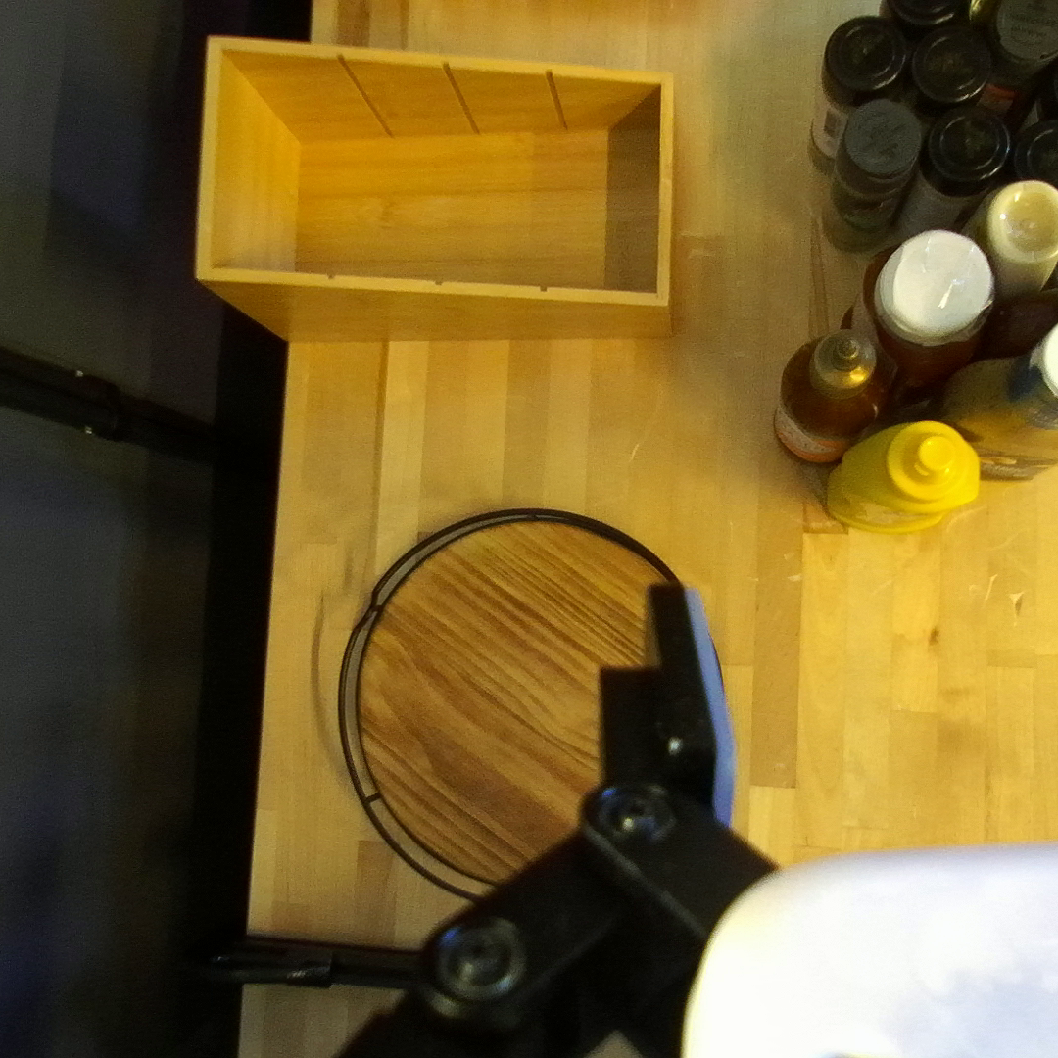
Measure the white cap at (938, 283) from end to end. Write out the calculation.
Real size ≈ 5.8 cm
Opposite edges: (898, 333), (973, 241)
Size in the image = √((973 − 898)² + (333 − 241)²) = 119 px
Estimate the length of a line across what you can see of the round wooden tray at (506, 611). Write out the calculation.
Real size ≈ 24.2 cm
Opposite edges: (409, 863), (555, 511)
Size in the image = √((555 − 409)² + (863 − 511)²) = 381 px
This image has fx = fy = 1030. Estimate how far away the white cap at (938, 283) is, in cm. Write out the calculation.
Depth = focal length × real size / size in the image = 1030 × 5.8 / 119 = 50.2 cm
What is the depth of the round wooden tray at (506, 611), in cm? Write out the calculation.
Depth = focal length × real size / size in the image = 1030 × 24.2 / 381 = 65.4 cm
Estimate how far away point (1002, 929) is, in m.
0.074
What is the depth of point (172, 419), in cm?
84.9
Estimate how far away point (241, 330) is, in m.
0.965
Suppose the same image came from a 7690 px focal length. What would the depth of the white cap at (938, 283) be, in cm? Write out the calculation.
Depth = focal length × real size / size in the image = 7690 × 5.8 / 119 = 374.8 cm
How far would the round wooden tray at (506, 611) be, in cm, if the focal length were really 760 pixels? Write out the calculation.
Depth = focal length × real size / size in the image = 760 × 24.2 / 381 = 48.3 cm
